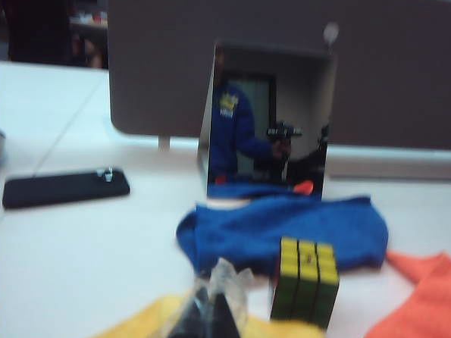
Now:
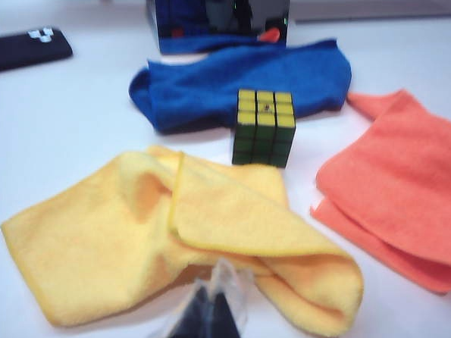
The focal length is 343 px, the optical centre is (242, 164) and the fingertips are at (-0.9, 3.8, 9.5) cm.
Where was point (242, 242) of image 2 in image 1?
out of view
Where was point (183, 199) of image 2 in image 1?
out of view
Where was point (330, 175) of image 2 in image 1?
out of view
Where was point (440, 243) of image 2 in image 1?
out of view
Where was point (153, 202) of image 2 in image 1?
out of view
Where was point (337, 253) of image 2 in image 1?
out of view
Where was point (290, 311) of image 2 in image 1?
out of view
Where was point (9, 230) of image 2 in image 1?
out of view
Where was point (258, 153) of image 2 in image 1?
[298, 308]
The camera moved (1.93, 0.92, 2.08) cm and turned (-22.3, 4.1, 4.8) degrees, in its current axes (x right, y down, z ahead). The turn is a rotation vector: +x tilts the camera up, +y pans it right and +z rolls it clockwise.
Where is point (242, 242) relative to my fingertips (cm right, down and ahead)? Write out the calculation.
Same point in image 1: out of view, so can't triangulate
Estimated depth ~ 24.3 cm
Right of the camera = (x - centre x) * depth / focal length = (242 - 242) * 24.3 / 343 = 0.0 cm
Down from the camera = (y - centre y) * depth / focal length = (242 - 164) * 24.3 / 343 = 5.5 cm
Offset = (right, down, depth) - fingertips = (0.0, 5.5, 24.3) - (-0.9, 3.8, 9.5) = (0.9, 1.7, 14.8) cm
Between the fingers? no
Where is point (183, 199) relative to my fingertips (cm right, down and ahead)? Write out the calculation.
Same point in image 1: out of view, so can't triangulate
Estimated depth ~ 26.1 cm
Right of the camera = (x - centre x) * depth / focal length = (183 - 242) * 26.1 / 343 = -4.5 cm
Down from the camera = (y - centre y) * depth / focal length = (199 - 164) * 26.1 / 343 = 2.7 cm
Offset = (right, down, depth) - fingertips = (-4.5, 2.7, 26.1) - (-0.9, 3.8, 9.5) = (-3.6, -1.1, 16.6) cm
Between the fingers? no
